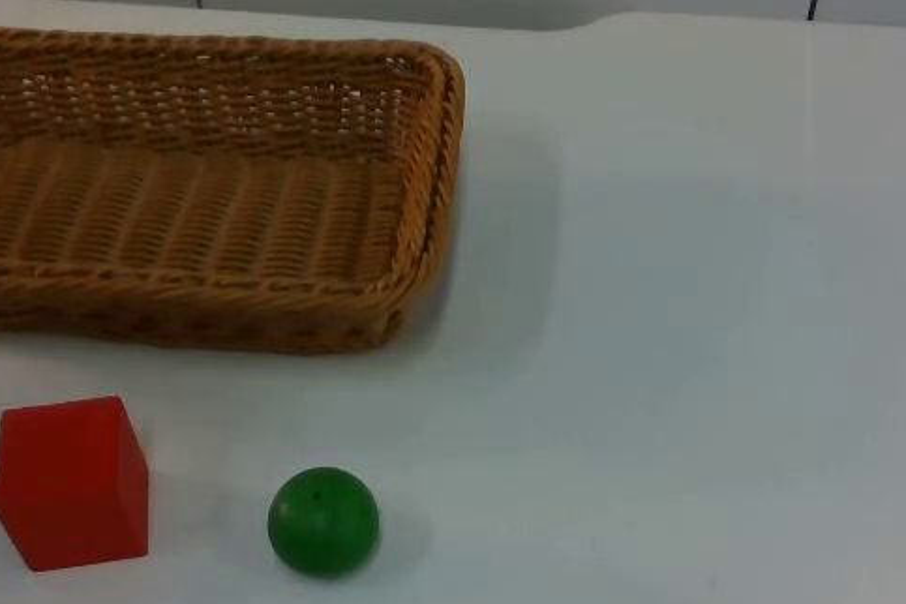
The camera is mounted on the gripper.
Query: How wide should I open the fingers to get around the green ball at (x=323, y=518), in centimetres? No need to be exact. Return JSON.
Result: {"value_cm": 4}
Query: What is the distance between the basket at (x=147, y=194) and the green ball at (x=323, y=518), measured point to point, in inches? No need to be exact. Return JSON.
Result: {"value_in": 10}
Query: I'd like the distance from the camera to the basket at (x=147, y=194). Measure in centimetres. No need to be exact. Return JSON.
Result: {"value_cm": 60}
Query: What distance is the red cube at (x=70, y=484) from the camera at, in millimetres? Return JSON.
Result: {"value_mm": 434}
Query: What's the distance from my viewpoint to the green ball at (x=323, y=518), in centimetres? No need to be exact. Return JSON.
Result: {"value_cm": 44}
